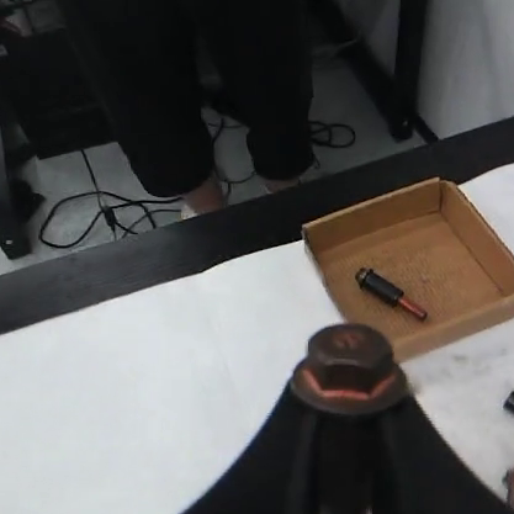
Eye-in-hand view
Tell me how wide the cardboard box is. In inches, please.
Around 6.4 in across.
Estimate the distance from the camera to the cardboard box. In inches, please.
24.1 in, roughly.
